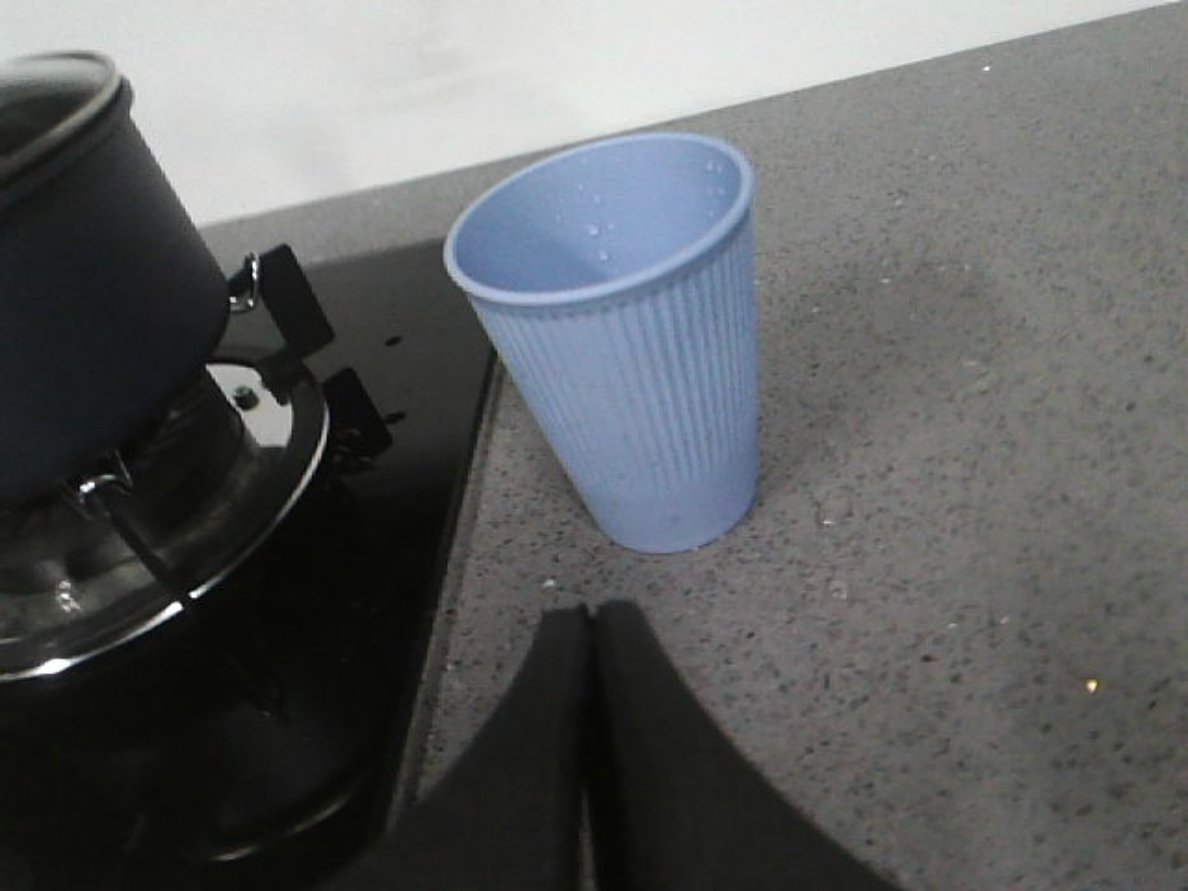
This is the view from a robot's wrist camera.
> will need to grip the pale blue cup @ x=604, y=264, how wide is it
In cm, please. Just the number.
6.9
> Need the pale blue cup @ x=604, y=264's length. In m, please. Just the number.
0.118
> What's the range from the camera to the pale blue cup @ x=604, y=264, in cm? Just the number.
28.8
